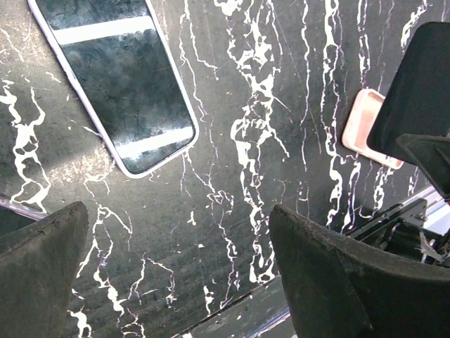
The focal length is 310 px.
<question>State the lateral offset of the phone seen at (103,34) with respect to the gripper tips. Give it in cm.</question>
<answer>Left: 5.2 centimetres.</answer>
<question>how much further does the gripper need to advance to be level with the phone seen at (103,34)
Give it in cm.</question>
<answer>About 12.3 centimetres.</answer>
